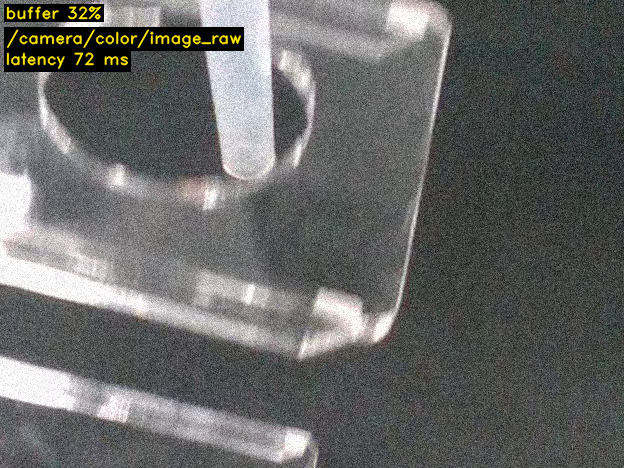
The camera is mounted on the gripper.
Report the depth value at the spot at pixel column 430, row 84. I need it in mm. around 184 millimetres
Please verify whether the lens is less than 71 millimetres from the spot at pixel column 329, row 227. no
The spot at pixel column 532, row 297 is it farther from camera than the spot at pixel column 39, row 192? yes
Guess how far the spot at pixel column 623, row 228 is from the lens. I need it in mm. around 438 millimetres
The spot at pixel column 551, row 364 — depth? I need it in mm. around 384 millimetres
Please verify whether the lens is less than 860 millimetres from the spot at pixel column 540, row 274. yes
